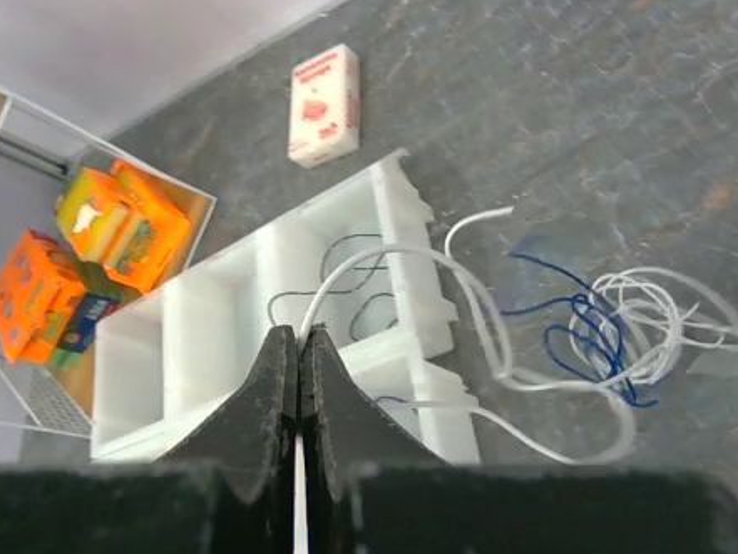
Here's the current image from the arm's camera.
What's the distance to pixel (5,382) from the camera position (centimeters)? Answer: 86.8cm
Let me know the depth of pixel (107,486). Answer in centimeters. Answer: 3.2cm
How big is the depth gap between pixel (188,136) and pixel (153,442) (centimeters)? Answer: 24.7cm
depth of pixel (208,183)
Answer in centimeters. Answer: 74.5cm
Could you estimate how far pixel (581,506) is from the camera (centimeters)? Answer: 3.4cm
What's the camera's distance to pixel (405,419) (centimeters)? Answer: 49.9cm
